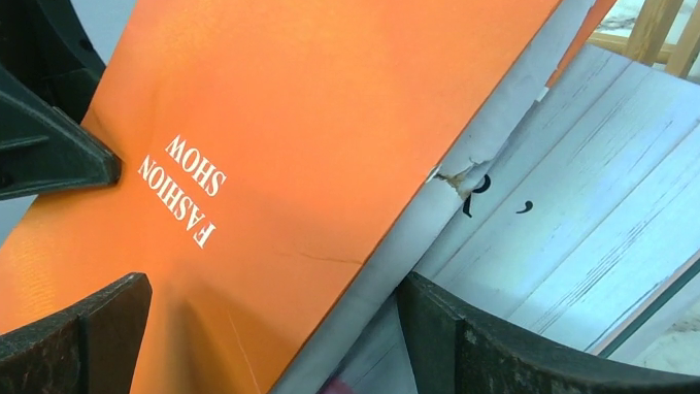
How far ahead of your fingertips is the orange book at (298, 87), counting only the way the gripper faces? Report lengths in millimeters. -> Approx. 48 millimetres.
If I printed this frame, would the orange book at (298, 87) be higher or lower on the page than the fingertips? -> Higher.
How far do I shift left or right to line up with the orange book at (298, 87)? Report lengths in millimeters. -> 10 millimetres right.
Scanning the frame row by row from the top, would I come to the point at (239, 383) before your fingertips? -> No.
